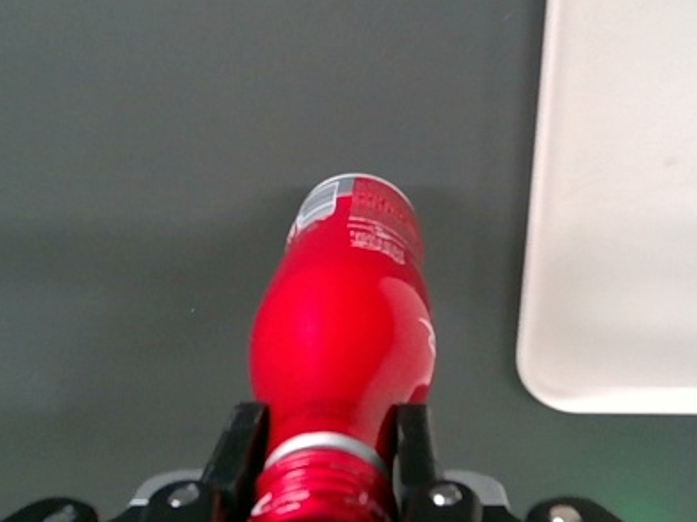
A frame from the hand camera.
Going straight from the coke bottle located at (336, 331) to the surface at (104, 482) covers 30.7 centimeters.
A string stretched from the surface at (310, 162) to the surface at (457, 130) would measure 7.4 centimeters.
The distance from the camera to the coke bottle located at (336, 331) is 16.0 centimeters.
